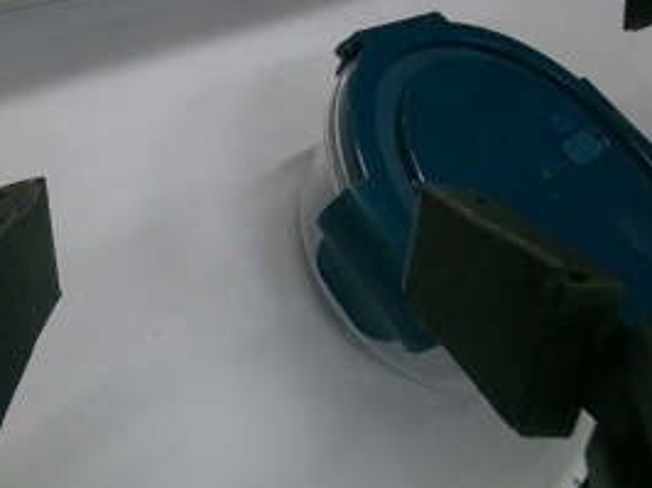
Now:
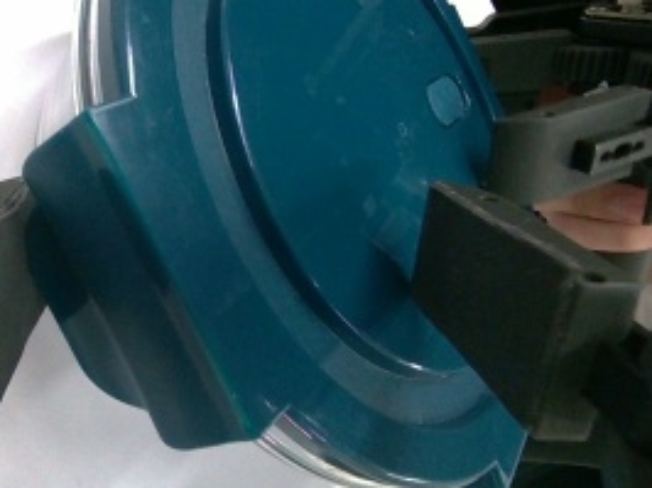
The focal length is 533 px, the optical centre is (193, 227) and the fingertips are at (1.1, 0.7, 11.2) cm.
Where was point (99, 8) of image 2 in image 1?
[339, 133]
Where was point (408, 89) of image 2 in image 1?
[544, 147]
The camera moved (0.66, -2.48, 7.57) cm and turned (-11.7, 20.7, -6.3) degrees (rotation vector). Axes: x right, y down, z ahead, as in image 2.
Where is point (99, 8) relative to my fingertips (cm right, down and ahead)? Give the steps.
Same point in image 1: (339, 133)
Lens distortion: small
Corrected for the turn = (339, 133) rotated by (11.7, -20.7, 6.3) degrees = (161, 26)
Disparity in x = 161 - 99 = 62 px
Pixels from centre = 161 - 193 = -32 px
Depth = (focal length · move right - pixels from centre · move ahead) / disparity = (533 · 0.66 - (-32) · 7.57) / 62 = (351.78 - (-242.24)) / 62 = 594.02 / 62 = 9.6 cm
Right of the camera = (x - centre x) · depth / focal length = (99 - 193) · 9.6 / 533 = -1.7 cm
Down from the camera = (y - centre y) · depth / focal length = (8 - 227) · 9.6 / 533 = -3.9 cm
Offset = (right, down, depth) - fingertips = (-1.7, -3.9, 9.6) - (1.1, 0.7, 11.2) = (-2.8, -4.6, -1.6) cm
Between the fingers? no
